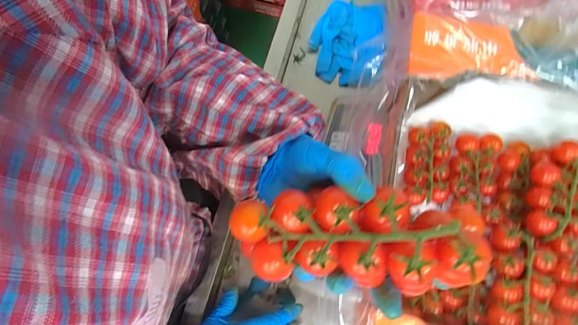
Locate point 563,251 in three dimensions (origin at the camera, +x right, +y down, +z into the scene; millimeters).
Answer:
(266, 86, 327)

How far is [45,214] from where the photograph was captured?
0.141 m

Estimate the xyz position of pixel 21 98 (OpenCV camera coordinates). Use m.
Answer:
(-0.119, -0.029, 0.149)

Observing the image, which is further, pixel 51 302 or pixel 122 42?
pixel 122 42

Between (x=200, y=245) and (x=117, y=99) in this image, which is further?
(x=200, y=245)

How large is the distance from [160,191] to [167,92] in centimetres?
10.4

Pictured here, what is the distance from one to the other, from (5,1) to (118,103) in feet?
0.205

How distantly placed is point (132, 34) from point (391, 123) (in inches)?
10.18

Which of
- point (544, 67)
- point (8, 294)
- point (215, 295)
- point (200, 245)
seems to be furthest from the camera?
point (215, 295)

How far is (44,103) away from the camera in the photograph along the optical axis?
158 mm

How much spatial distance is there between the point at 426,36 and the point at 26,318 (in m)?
0.390

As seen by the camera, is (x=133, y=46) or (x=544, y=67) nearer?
(x=133, y=46)

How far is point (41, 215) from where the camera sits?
13.9cm

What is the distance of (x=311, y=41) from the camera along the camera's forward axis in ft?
1.923

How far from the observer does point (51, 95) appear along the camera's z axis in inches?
6.24

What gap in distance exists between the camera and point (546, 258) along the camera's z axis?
1.047ft

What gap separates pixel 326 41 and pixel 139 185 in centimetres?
48.2

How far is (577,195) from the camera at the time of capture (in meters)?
0.335

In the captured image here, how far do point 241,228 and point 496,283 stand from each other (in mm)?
271

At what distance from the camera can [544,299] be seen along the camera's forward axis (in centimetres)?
30.9

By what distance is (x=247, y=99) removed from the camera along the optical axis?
0.280m

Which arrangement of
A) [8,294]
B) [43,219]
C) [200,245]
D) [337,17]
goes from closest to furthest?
1. [8,294]
2. [43,219]
3. [200,245]
4. [337,17]

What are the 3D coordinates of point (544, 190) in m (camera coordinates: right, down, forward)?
(0.259, 0.029, 0.342)
